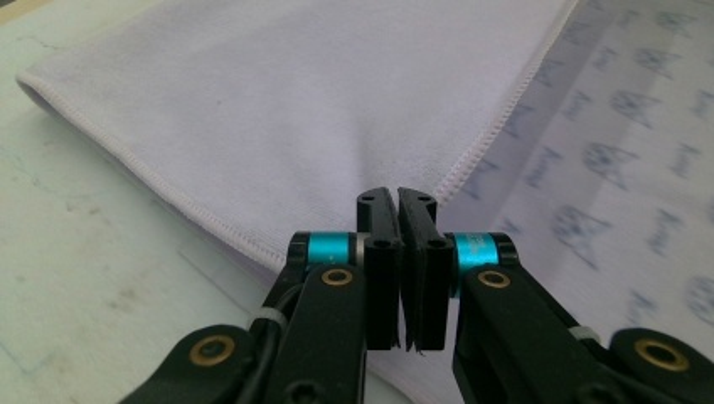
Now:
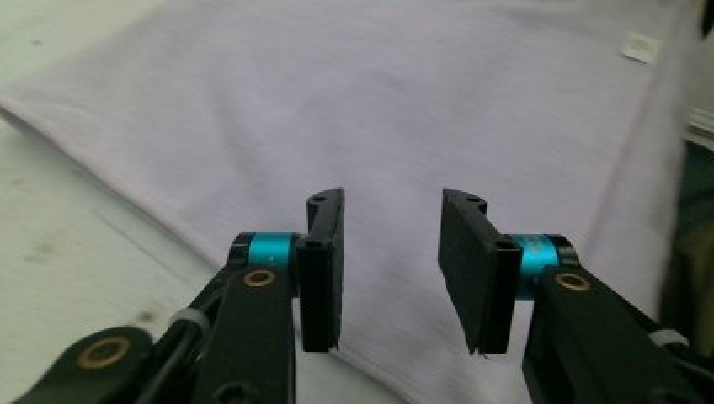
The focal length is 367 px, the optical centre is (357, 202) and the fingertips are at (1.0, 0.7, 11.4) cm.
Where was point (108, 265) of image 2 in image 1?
[199, 319]
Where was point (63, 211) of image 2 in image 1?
[145, 249]
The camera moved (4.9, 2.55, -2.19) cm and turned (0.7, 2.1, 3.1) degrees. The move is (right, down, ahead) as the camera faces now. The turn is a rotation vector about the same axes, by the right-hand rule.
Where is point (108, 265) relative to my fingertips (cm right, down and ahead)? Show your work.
Match in image 1: (199, 319)
Lens distortion: small
Without the rotation = (199, 319) rotated by (-0.7, -2.1, -3.1) degrees = (189, 335)
Parallax in x = 189 - 108 = 81 px
Pixels from centre = 189 - 357 = -168 px
Depth = (focal length * move right - pixels from centre * move ahead) / parallax = (367 * 4.9 - (-168) * (-2.19)) / 81 = (1798.3 - 367.92) / 81 = 1430.38 / 81 = 17.7 cm
Right of the camera = (x - centre x) * depth / focal length = (108 - 357) * 17.7 / 367 = -12.0 cm
Down from the camera = (y - centre y) * depth / focal length = (265 - 202) * 17.7 / 367 = 3.0 cm
Offset = (right, down, depth) - fingertips = (-12.0, 3.0, 17.7) - (1.0, 0.7, 11.4) = (-13.0, 2.3, 6.3) cm
Between the fingers? no
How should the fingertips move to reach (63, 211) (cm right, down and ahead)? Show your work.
Match in image 1: (145, 249)
Lens distortion: small
Without the rotation = (145, 249) rotated by (-0.7, -2.1, -3.1) degrees = (129, 267)
Parallax in x = 129 - 63 = 66 px
Pixels from centre = 129 - 357 = -228 px
Depth = (focal length * move right - pixels from centre * move ahead) / parallax = (367 * 4.9 - (-228) * (-2.19)) / 66 = (1798.3 - 499.32) / 66 = 1298.98 / 66 = 19.7 cm
Right of the camera ~ -16.0 cm
Down from the camera ~ 0.5 cm
Offset = (right, down, depth) - fingertips = (-16.0, 0.5, 19.7) - (1.0, 0.7, 11.4) = (-17.0, -0.2, 8.3) cm
Between the fingers? no
